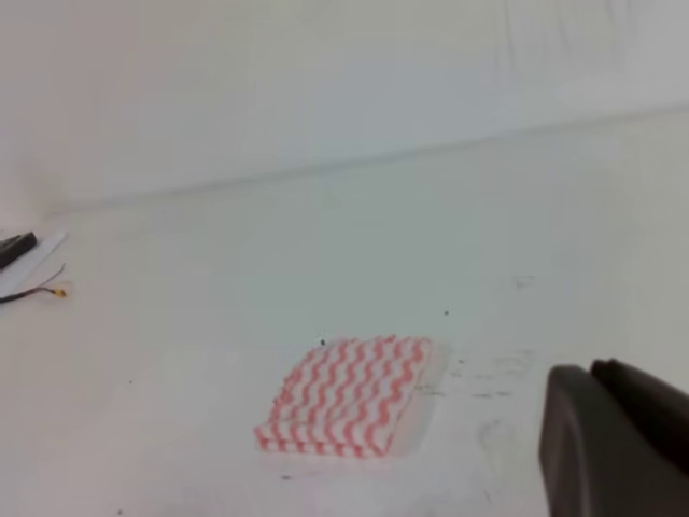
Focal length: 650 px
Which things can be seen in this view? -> Folded patterned cloth, pale table, wall, dark gripper, wire, black object
From this vantage point, how far off is the spot at (25, 257), in centimeters? Just the number. -> 86.9
I want to know how far the spot at (278, 242) is from the camera. In centimeters, please. Just the number. -> 65.1
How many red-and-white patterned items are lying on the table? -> There is one red-and-white patterned item on the table.
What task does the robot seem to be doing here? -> Possibly picking up or folding a cloth
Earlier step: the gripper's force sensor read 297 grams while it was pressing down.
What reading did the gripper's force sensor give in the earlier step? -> The force sensor read 297 grams.
